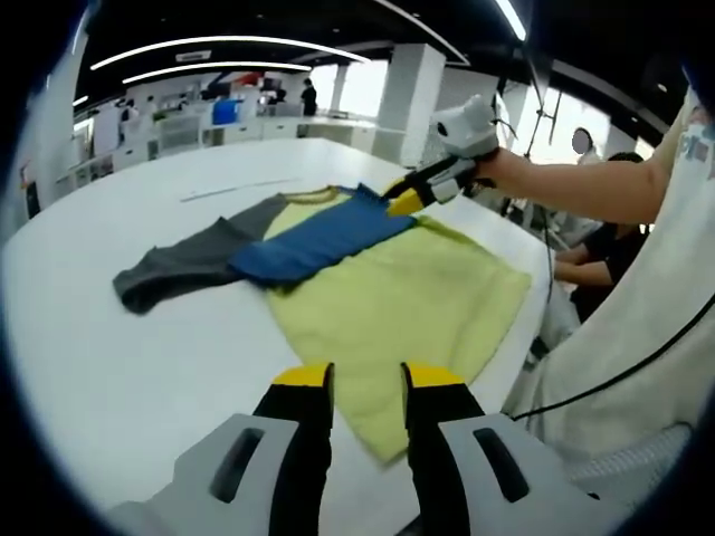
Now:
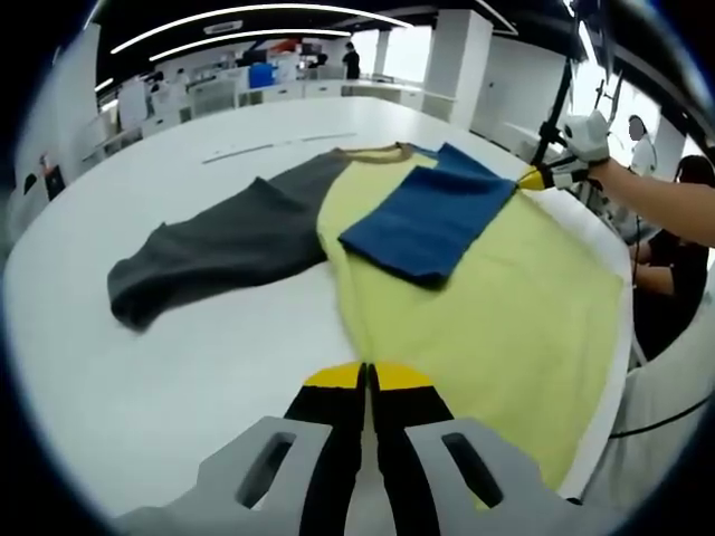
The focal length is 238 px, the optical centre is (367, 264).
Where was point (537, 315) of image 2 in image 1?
[416, 301]
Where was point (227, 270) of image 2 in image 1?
[203, 275]
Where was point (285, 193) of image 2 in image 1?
[240, 228]
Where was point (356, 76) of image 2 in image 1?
[313, 112]
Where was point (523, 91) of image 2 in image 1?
hidden
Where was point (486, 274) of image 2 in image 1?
[374, 275]
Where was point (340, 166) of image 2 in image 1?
[280, 207]
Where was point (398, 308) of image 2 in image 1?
[306, 295]
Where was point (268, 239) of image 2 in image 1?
[229, 258]
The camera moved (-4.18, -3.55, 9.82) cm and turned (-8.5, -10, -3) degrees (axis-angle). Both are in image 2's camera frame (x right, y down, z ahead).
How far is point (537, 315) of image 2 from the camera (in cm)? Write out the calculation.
In image 1: (416, 301)
Lens distortion: too large to triangulate
Depth ≈ 15.9 cm
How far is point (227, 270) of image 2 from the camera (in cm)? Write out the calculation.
In image 1: (203, 275)
Lens distortion: too large to triangulate
Depth ≈ 15.2 cm
